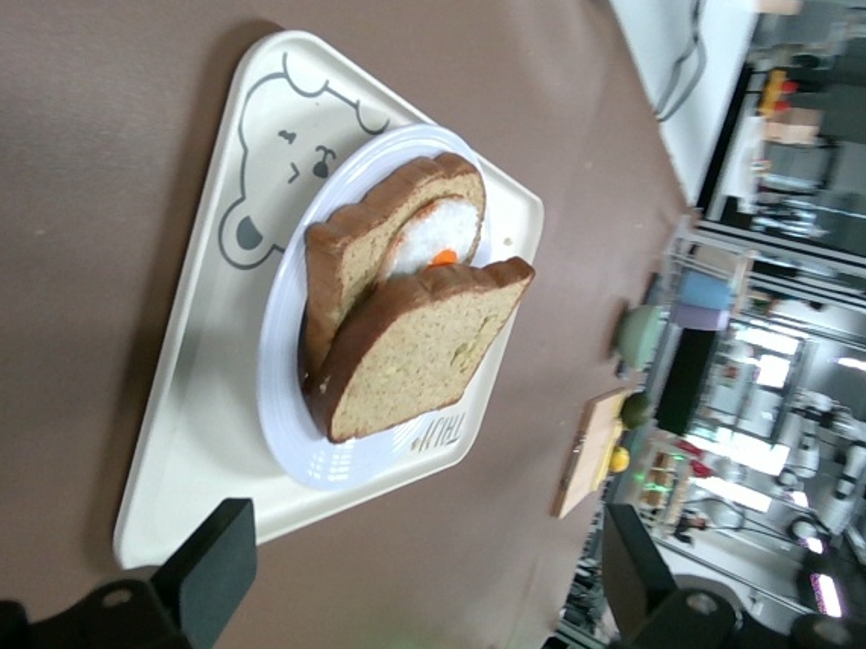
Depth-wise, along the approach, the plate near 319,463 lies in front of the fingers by 17.1 centimeters.
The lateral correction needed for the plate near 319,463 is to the left.
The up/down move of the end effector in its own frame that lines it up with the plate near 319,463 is 4.1 centimeters down.
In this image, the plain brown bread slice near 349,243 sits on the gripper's left.
